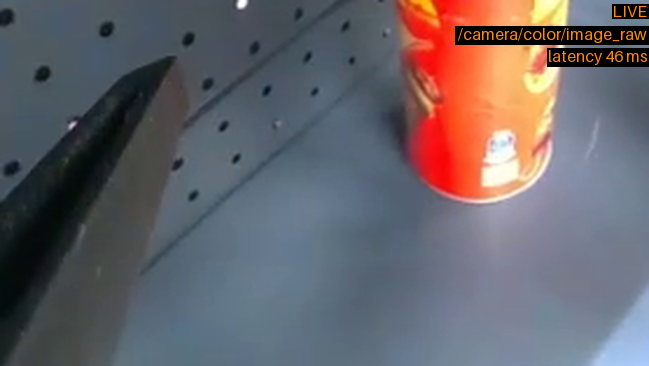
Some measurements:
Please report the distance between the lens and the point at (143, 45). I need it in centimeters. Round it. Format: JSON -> {"answer_cm": 26}
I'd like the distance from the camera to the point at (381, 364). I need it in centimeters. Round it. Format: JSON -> {"answer_cm": 30}
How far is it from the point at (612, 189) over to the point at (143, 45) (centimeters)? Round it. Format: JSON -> {"answer_cm": 20}
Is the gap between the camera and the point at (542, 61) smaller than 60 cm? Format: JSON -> {"answer": true}
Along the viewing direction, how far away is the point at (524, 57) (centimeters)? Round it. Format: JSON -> {"answer_cm": 25}
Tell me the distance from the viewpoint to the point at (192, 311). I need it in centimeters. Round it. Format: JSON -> {"answer_cm": 32}
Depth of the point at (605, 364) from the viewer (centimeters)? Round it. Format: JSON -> {"answer_cm": 29}
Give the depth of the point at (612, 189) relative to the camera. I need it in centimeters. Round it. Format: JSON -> {"answer_cm": 32}
